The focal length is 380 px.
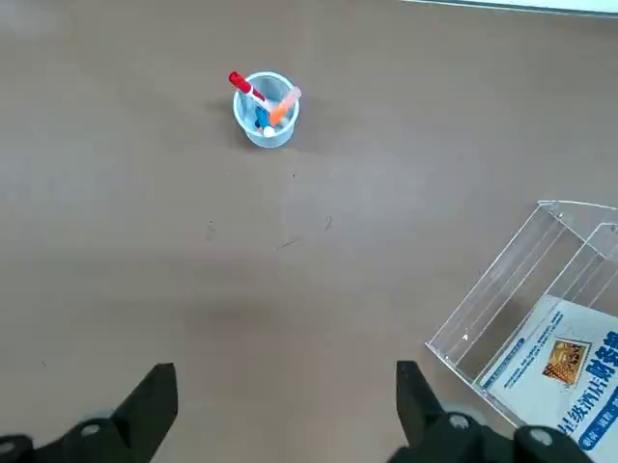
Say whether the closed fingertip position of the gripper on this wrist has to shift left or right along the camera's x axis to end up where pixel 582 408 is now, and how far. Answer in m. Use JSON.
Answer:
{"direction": "right", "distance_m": 0.319}

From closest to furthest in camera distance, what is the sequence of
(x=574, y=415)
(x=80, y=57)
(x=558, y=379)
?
(x=574, y=415)
(x=558, y=379)
(x=80, y=57)

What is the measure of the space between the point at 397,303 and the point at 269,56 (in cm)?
45.8

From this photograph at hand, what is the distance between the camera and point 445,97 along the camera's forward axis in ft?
2.017

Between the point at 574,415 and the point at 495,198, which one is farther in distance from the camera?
the point at 495,198

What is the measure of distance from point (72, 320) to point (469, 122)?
735 mm

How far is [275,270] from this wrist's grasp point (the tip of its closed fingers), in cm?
46.6

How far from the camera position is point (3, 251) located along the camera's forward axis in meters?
0.602

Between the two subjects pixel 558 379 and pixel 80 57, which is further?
pixel 80 57

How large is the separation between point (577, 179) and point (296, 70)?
1.661 ft

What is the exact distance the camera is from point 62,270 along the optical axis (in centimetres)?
60.7

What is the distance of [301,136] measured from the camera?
61.1 centimetres

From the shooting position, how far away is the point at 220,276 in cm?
61.6

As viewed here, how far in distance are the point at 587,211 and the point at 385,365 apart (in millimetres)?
425

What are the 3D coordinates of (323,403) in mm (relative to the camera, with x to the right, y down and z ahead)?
(22, 290, 633)

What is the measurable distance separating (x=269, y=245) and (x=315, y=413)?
0.974ft

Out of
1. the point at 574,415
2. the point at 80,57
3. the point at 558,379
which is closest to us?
the point at 574,415

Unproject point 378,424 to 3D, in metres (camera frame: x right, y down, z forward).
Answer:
(0.116, 0.330, 0.638)

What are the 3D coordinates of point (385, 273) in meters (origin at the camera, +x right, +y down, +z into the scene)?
(0.126, 0.068, 0.626)

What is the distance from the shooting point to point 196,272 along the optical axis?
0.615 meters

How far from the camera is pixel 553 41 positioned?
2.020ft

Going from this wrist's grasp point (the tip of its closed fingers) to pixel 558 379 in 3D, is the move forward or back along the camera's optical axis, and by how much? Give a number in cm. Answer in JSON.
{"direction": "forward", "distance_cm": 30.8}

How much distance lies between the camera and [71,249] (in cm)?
60.6

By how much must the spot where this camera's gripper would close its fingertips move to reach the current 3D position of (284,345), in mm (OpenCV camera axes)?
(-35, 134, 470)

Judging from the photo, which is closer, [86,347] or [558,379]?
[558,379]

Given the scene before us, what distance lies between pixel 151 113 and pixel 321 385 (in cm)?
53.0

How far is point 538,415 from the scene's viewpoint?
0.455 metres
